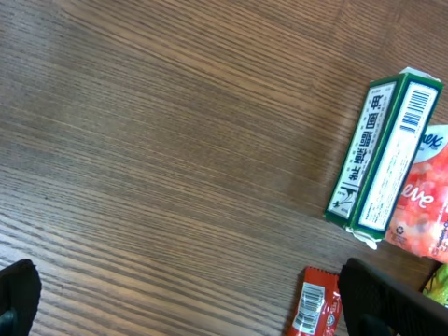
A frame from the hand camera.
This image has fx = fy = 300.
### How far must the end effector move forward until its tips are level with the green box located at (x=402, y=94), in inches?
4 inches along the approach axis.

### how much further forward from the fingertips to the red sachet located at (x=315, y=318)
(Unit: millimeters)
The red sachet located at (x=315, y=318) is 67 millimeters ahead.

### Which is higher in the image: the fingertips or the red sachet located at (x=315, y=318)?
In the image, the fingertips appear higher than the red sachet located at (x=315, y=318).

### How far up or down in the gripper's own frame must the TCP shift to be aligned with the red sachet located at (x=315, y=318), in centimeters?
For the arm to point straight at the red sachet located at (x=315, y=318), its up/down shift in the gripper's own frame is 11 centimeters down.

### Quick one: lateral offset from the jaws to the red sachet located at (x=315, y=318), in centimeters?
Something like 9 centimeters to the right.

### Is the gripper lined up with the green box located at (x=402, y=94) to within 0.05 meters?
nope

